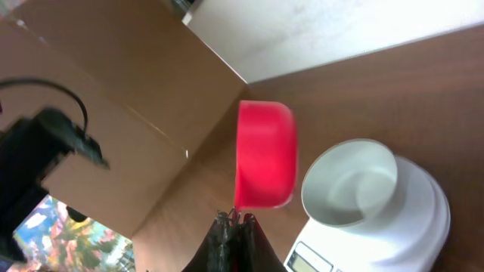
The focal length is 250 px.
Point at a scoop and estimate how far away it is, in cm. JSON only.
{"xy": [266, 166], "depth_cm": 9.3}
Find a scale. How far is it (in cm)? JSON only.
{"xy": [397, 245], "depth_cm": 25.4}
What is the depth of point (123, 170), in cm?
93.8
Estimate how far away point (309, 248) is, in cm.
34.3
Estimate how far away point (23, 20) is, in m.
0.795
